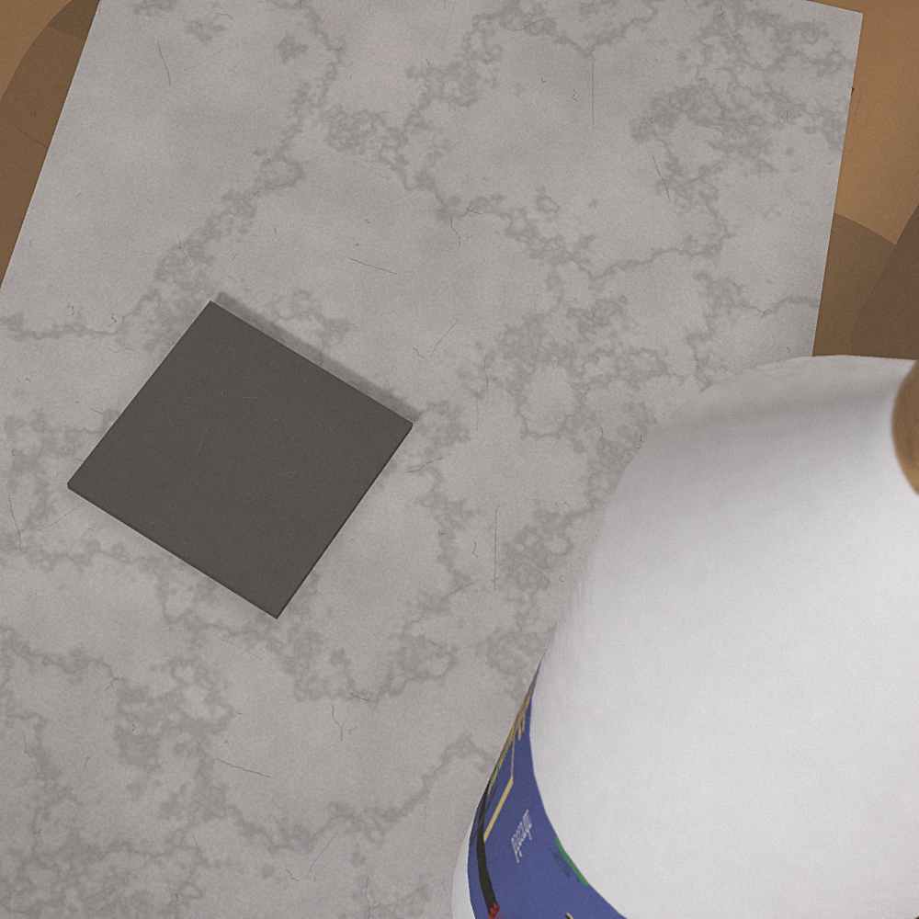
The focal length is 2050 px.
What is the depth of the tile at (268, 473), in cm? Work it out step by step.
True size ~ 6.9 cm
Edge pixels: (139, 392), (344, 521)
Size in the image = sqrt((344 - 139)**2 + (521 - 392)**2) = 242 px
Distance from the camera = focal length * true size / size in the image = 2050 * 6.9 / 242 = 58.5 cm
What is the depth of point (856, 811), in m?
0.300
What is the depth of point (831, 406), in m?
0.291
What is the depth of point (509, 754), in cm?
42.5
